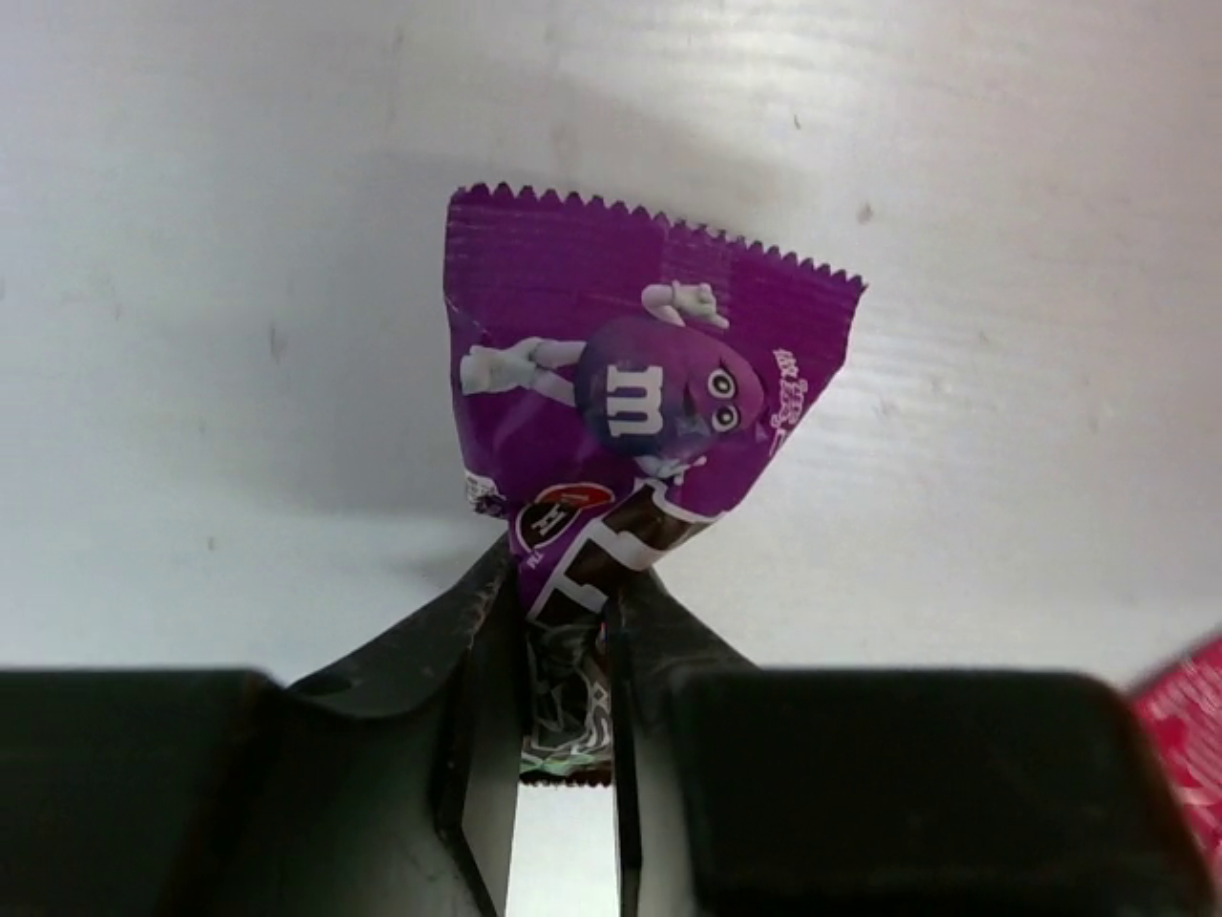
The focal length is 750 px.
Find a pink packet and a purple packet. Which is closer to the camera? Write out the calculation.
Pink packet: at (1177, 705), depth ≈ 18.7 cm
Purple packet: at (642, 354), depth ≈ 9.7 cm
Comparison: 9.7 < 18.7
Closer to the camera: purple packet
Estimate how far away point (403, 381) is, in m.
0.148
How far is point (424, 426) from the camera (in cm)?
15.3
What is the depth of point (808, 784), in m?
0.031
